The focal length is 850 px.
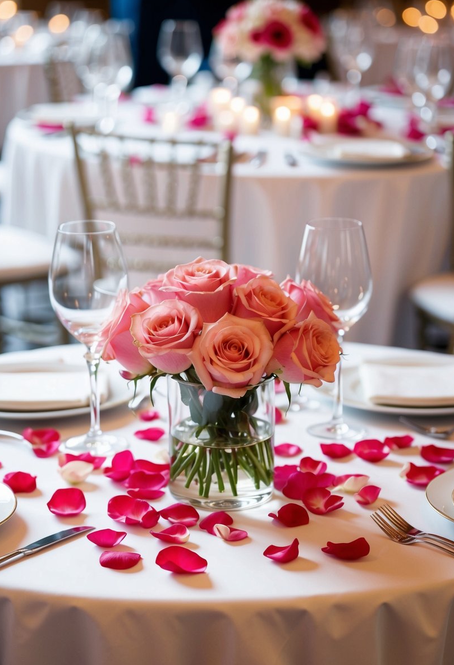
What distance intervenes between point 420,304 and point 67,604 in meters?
2.18

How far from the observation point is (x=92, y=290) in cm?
116

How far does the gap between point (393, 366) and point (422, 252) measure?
5.22ft

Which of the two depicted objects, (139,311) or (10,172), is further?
(10,172)

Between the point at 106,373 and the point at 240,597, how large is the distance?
0.66 metres

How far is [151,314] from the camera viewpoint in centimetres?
95

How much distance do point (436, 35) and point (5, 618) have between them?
572cm

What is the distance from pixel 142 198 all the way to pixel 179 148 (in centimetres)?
23

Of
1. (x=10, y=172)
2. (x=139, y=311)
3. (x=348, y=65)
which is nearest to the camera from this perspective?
(x=139, y=311)

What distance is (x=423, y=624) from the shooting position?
0.88 m

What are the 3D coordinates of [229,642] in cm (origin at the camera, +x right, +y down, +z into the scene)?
(0, 31, 84)

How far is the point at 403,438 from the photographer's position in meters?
1.23

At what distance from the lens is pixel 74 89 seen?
473cm

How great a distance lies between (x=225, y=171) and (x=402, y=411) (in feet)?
4.65

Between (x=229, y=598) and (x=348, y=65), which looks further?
(x=348, y=65)

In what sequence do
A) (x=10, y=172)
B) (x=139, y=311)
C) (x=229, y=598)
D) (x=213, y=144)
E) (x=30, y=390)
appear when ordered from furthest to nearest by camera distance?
1. (x=10, y=172)
2. (x=213, y=144)
3. (x=30, y=390)
4. (x=139, y=311)
5. (x=229, y=598)

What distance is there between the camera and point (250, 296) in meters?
0.97

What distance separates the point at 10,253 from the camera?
10.2ft

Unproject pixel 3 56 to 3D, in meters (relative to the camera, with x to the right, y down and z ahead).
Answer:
(-1.71, -2.11, 6.54)

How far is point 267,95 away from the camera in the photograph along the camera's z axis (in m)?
3.50

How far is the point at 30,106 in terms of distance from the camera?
21.0 ft

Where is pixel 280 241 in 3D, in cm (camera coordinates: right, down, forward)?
(17, -29, 273)
